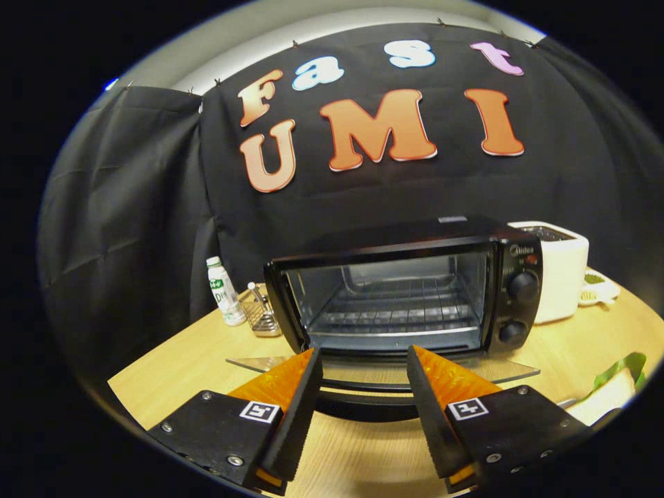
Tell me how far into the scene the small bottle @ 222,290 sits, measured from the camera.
0.461m
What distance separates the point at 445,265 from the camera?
0.400m
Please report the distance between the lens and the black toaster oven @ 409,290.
0.391m
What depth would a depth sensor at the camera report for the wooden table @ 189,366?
0.328m
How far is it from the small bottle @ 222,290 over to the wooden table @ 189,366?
0.212m
